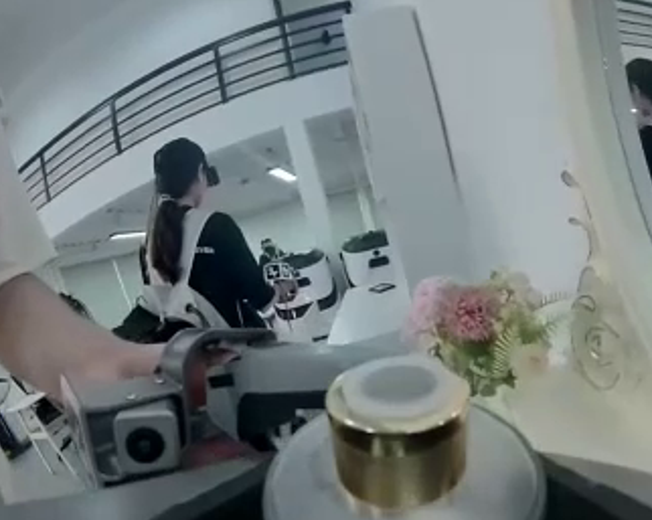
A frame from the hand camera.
How far from the camera would you say the surface at (646, 239) is?
=> 20.1 cm.
What's the range from the camera to the surface at (266, 104)?
=> 326.8 cm.
the depth at the surface at (586, 249)?
=> 29.4 cm.
